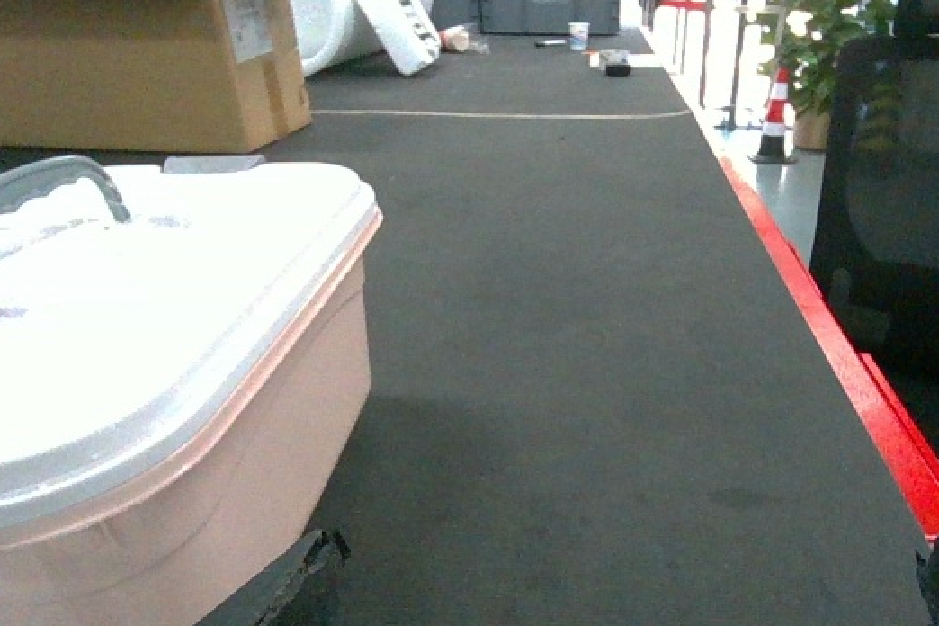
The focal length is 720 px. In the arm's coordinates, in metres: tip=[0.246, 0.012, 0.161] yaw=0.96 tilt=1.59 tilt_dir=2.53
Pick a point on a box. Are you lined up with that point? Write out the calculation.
Box: pixel (195, 463)
Where the gripper would land if lowered vertically: below the image
Offset right in the image ≈ -0.135 m
Offset up in the image ≈ 0.121 m
Image right, in the arm's axes = (cos(yaw), sin(yaw)) = (cos(0.96), sin(0.96)) = (0.574, 0.819)
Image up, in the arm's axes = (-sin(yaw), cos(yaw)) = (-0.819, 0.574)
Move = offset right × image right + offset up × image up = -0.135 × (0.574, 0.819) + 0.121 × (-0.819, 0.574) = (-0.177, -0.041) m
Goal = tip + move = (0.246, 0.012) + (-0.177, -0.041) = (0.069, -0.029) m
Distance to move = √((-0.177)² + (-0.041)²) = 0.182 m
Lined up (within 0.02 m)? 0.182 ≥ 0.02, so no
